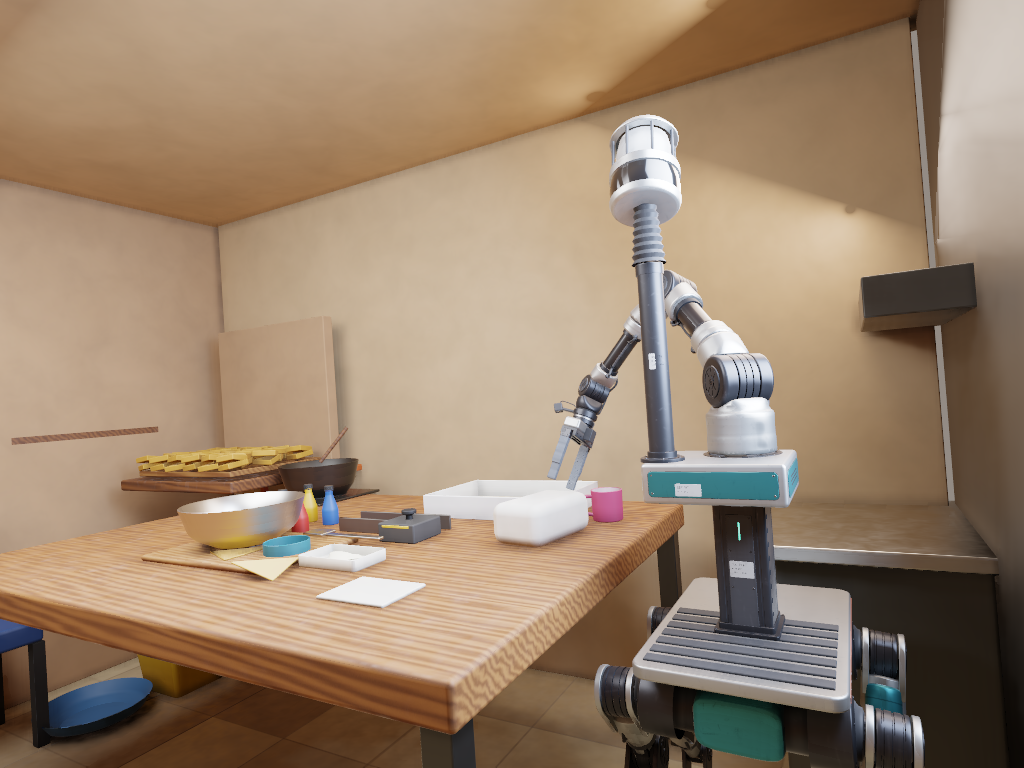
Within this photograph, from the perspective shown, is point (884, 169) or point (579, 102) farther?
point (579, 102)

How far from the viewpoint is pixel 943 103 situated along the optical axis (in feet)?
5.176

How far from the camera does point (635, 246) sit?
1.259 meters

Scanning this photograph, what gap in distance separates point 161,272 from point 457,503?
234.1cm

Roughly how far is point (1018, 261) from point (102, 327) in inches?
136.65

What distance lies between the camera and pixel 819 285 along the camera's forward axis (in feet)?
6.718

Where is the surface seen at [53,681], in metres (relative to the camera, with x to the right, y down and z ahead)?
(-2.039, 1.323, 2.717)

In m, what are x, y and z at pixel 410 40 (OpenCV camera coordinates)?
(-0.309, -1.045, 1.858)

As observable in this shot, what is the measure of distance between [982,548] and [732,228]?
4.075ft

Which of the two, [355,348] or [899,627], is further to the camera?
[355,348]

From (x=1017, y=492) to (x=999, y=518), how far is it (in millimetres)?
213

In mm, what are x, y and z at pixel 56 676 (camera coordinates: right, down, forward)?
(-2034, 1306, 2728)

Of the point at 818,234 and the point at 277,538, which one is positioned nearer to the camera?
the point at 277,538

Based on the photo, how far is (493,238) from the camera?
2.660m

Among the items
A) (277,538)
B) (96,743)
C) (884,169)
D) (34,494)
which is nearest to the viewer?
(277,538)

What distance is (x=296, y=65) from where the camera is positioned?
1.951m

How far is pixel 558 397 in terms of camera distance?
8.276 feet

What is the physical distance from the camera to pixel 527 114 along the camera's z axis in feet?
7.885

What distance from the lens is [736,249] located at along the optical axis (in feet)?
7.132

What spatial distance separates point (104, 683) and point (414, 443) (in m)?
1.646

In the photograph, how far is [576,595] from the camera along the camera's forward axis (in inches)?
48.73

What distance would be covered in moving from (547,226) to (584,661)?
70.45 inches

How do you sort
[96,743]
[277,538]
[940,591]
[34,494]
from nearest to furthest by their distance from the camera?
1. [940,591]
2. [277,538]
3. [96,743]
4. [34,494]
